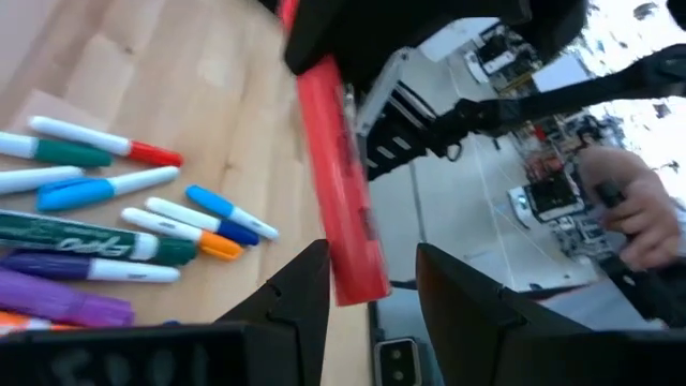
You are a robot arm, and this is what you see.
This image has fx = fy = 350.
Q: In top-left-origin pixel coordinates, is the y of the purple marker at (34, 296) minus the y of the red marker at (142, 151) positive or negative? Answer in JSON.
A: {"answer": "positive"}
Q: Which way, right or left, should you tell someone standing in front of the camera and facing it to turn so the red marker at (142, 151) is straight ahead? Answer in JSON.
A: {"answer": "right"}
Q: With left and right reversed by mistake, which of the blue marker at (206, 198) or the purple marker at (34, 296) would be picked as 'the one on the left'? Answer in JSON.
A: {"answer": "the blue marker"}
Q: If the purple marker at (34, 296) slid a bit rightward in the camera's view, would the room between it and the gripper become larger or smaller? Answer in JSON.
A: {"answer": "smaller"}
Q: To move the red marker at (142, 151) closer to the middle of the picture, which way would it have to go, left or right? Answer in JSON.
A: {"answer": "right"}
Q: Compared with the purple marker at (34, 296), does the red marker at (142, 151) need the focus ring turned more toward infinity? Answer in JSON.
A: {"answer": "yes"}
